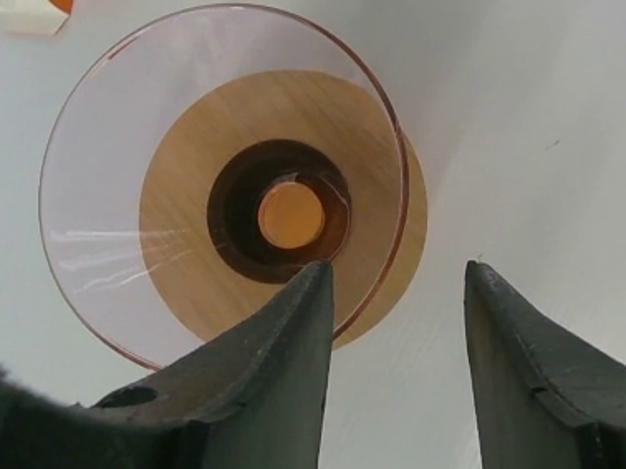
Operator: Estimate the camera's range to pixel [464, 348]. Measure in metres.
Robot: 0.385 metres, roughly.
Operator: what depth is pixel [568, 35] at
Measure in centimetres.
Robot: Close to 38.6 centimetres.
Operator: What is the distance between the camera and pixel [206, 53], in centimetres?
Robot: Roughly 24.0 centimetres from the viewpoint.
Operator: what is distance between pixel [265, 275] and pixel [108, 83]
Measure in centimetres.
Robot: It's about 9.7 centimetres.
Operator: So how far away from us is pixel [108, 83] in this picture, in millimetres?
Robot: Roughly 221 millimetres from the viewpoint.
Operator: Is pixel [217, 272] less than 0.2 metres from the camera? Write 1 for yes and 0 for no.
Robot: 0
